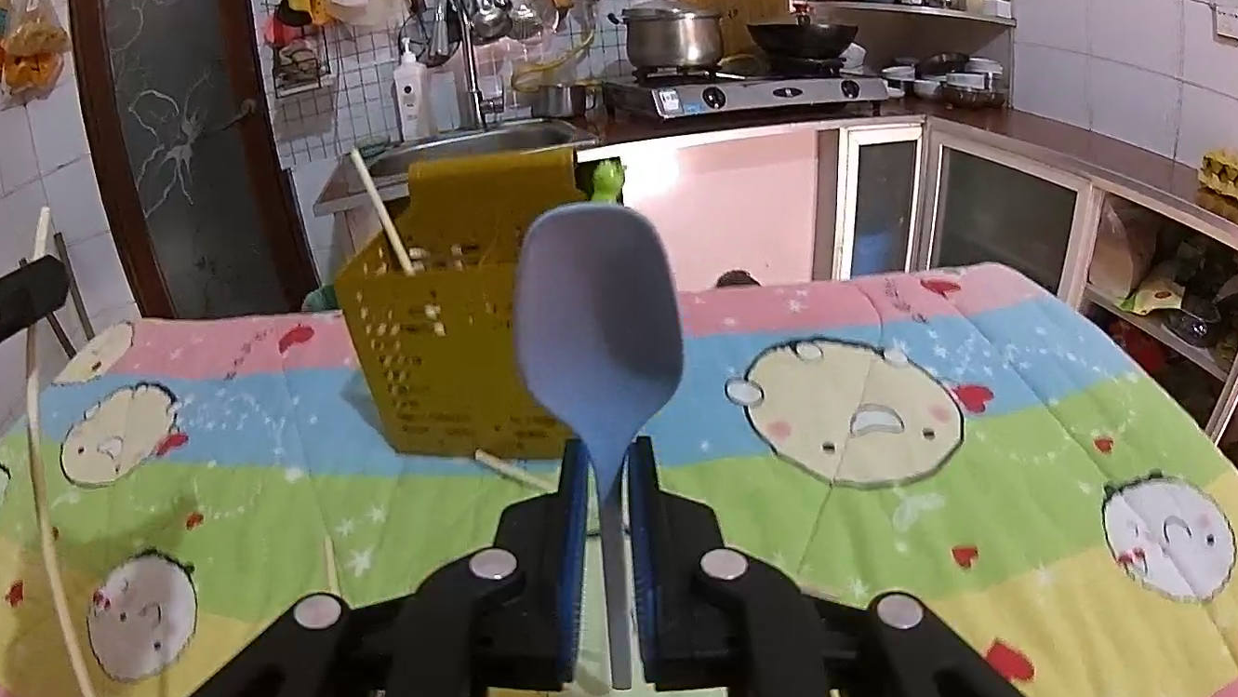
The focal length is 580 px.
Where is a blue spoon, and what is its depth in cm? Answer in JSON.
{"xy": [579, 370], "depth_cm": 11.6}
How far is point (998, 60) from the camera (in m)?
1.50
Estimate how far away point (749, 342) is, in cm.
40.1
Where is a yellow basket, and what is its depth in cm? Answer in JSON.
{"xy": [433, 337], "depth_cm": 30.0}
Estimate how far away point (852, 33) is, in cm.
134.0
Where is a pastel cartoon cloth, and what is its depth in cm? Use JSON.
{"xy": [951, 438], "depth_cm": 28.7}
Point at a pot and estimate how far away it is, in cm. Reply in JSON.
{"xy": [672, 34], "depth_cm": 123.9}
